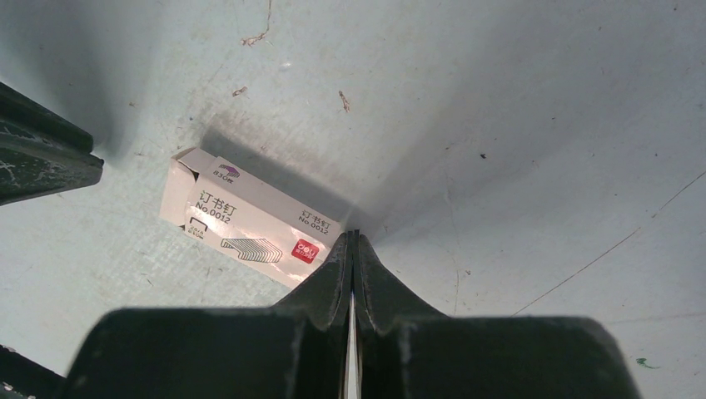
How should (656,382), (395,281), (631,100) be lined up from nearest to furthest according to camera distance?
(395,281)
(631,100)
(656,382)

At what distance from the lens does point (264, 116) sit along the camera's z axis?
0.427 feet

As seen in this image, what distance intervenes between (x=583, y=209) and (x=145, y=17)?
0.171m

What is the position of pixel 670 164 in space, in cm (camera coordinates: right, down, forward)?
(11.1, -1.3, 12.5)

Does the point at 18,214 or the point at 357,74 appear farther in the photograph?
the point at 18,214

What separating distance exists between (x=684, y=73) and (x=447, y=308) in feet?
0.398

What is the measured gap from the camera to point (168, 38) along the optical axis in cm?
12.0

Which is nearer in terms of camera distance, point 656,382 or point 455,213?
point 455,213

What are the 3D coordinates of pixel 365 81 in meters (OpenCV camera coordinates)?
(0.003, -0.040, 0.121)

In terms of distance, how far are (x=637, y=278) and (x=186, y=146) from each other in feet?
0.627

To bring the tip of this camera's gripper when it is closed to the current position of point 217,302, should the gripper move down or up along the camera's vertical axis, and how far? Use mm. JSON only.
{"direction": "down", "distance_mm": 34}

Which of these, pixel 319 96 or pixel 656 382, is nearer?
pixel 319 96

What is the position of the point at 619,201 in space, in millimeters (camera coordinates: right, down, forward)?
(99, 1, 133)

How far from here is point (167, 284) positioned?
17.3cm

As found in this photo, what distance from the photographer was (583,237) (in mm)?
142

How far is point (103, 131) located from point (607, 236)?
202 mm

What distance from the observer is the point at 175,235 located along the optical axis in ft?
0.522

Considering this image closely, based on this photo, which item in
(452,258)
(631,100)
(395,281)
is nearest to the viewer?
(395,281)

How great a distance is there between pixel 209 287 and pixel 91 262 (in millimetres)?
58

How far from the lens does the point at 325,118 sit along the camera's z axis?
129 mm

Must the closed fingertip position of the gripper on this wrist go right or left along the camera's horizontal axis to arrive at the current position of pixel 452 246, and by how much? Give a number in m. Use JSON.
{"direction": "right", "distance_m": 0.042}

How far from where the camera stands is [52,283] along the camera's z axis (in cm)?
18.0

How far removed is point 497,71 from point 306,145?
2.76 inches

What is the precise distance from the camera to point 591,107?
119 mm

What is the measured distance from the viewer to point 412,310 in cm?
7.5

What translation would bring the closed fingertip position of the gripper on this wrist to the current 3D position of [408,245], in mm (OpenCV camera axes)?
(23, 2, 1)

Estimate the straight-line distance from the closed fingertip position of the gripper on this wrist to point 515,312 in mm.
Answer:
83
